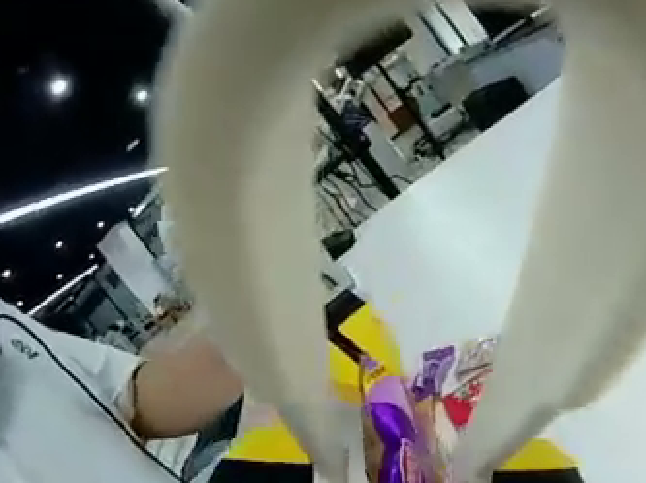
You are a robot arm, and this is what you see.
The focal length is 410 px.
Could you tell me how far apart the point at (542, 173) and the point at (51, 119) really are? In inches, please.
174.5 inches
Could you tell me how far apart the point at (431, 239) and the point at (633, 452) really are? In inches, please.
14.1 inches
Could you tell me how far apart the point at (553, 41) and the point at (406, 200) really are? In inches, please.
71.9 inches
